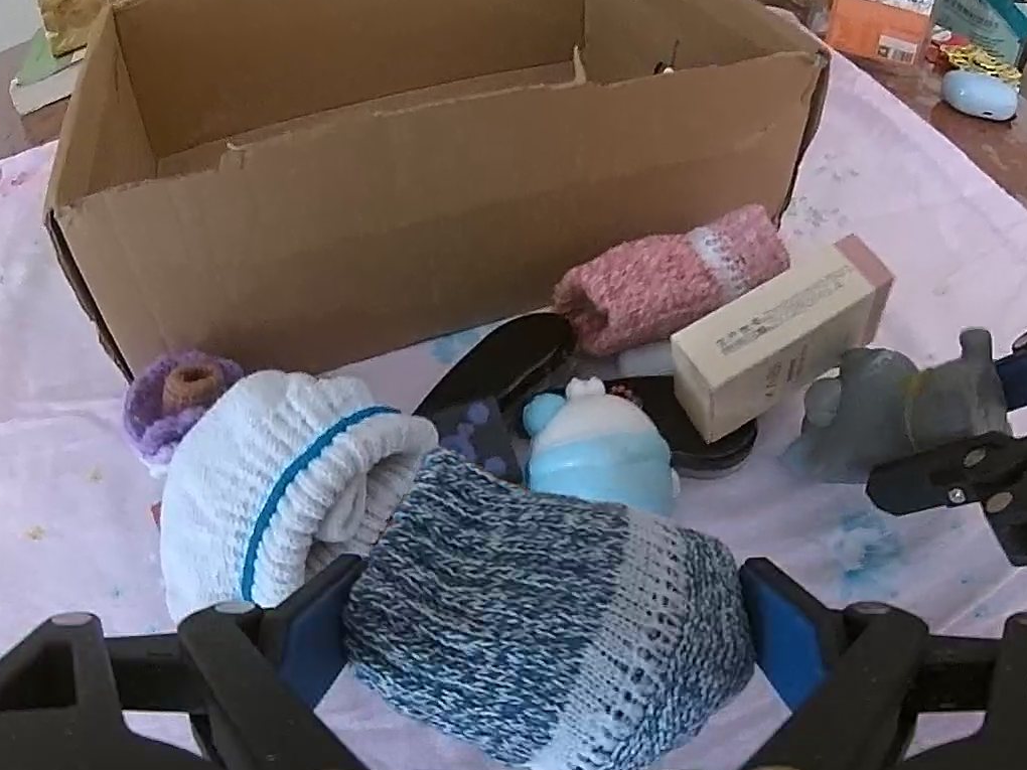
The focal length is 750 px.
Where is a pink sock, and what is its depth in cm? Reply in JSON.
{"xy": [665, 279], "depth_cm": 24.6}
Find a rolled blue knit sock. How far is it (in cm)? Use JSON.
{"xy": [554, 651], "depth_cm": 12.1}
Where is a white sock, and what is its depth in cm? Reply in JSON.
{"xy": [271, 478], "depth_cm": 18.0}
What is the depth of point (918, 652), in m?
0.08
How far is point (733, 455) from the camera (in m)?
0.26
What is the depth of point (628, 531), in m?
0.14
